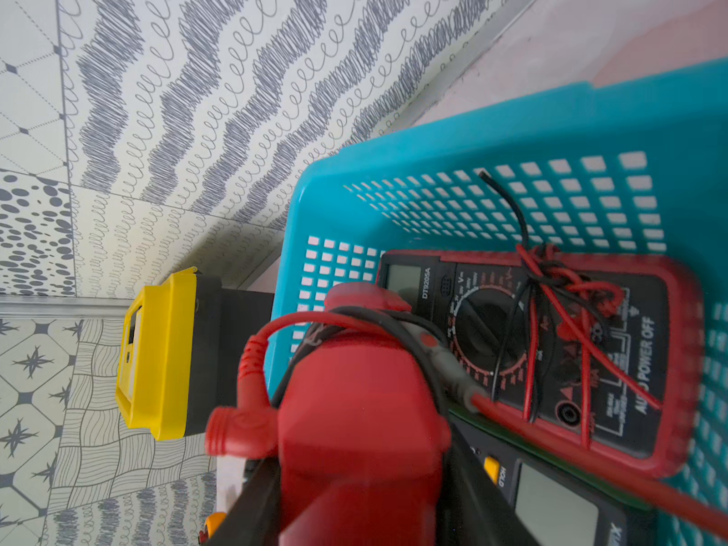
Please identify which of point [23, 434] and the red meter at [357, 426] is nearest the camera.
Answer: the red meter at [357, 426]
